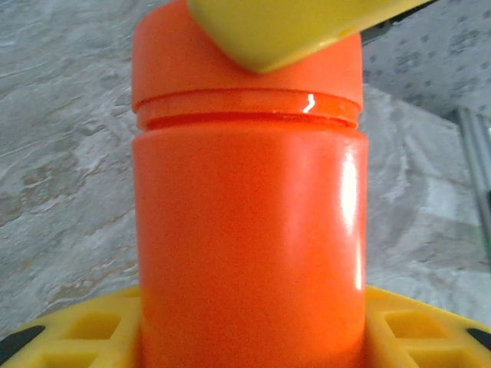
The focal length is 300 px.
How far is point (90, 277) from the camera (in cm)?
23.8
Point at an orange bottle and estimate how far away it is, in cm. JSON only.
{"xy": [251, 160], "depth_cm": 5.0}
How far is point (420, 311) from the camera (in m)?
0.069
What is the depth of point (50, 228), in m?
0.250
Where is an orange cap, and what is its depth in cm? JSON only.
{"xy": [179, 65], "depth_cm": 5.2}
